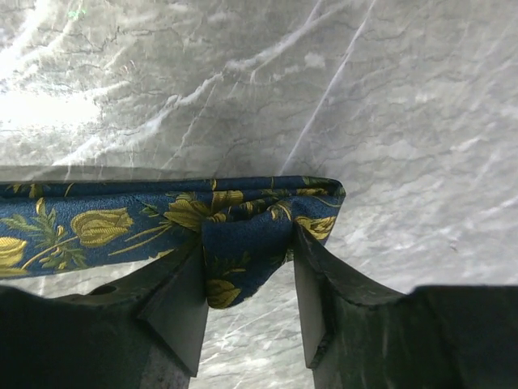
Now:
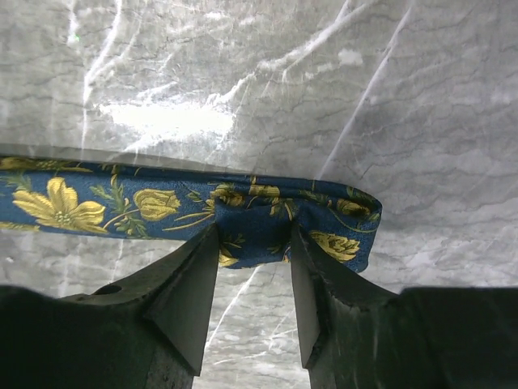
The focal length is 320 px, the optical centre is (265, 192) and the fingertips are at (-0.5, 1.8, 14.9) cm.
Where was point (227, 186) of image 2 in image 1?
[188, 196]
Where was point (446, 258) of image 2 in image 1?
[375, 231]
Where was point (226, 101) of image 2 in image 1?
[188, 103]
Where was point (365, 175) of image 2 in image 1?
[320, 168]
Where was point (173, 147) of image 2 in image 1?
[121, 157]
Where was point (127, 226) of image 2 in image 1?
[59, 259]
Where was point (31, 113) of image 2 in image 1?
out of view
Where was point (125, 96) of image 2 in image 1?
[53, 98]
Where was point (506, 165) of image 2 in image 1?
[420, 151]
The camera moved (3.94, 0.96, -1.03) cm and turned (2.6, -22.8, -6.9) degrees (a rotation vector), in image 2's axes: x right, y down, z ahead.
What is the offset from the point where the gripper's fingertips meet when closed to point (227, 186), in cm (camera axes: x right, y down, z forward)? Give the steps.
Match in image 1: (188, 196)
Lens distortion: small
Without the rotation = (188, 196) rotated by (-2.6, 22.8, 6.9) degrees = (316, 209)
Parallax in x = 316 - 227 = 89 px
Pixels from centre = 316 - 265 = 51 px
Depth = (focal length * move right - pixels from centre * move ahead) / parallax = (320 * 3.94 - 51 * (-1.03)) / 89 = (1260.8 - (-52.53)) / 89 = 1313.33 / 89 = 14.8 cm
Right of the camera = (x - centre x) * depth / focal length = (227 - 265) * 14.8 / 320 = -1.8 cm
Down from the camera = (y - centre y) * depth / focal length = (186 - 192) * 14.8 / 320 = -0.3 cm
From the fingertips = (right, down, depth) - fingertips = (-1.8, -0.3, 14.8) - (-0.5, 1.8, 14.9) = (-1.3, -2.1, -0.1) cm
Between the fingers? maybe
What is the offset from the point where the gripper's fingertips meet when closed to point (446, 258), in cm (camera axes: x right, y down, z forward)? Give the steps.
Match in image 1: (375, 231)
Lens distortion: small
Without the rotation = (375, 231) rotated by (-2.6, 22.8, 6.9) degrees = (543, 284)
Parallax in x = 543 - 446 = 97 px
Pixels from centre = 543 - 265 = 278 px
Depth = (focal length * move right - pixels from centre * move ahead) / parallax = (320 * 3.94 - 278 * (-1.03)) / 97 = (1260.8 - (-286.34)) / 97 = 1547.14 / 97 = 15.9 cm
Right of the camera = (x - centre x) * depth / focal length = (446 - 265) * 15.9 / 320 = 9.0 cm
Down from the camera = (y - centre y) * depth / focal length = (258 - 192) * 15.9 / 320 = 3.3 cm
From the fingertips = (right, down, depth) - fingertips = (9.0, 3.3, 15.9) - (-0.5, 1.8, 14.9) = (9.5, 1.5, 1.0) cm
Between the fingers? no
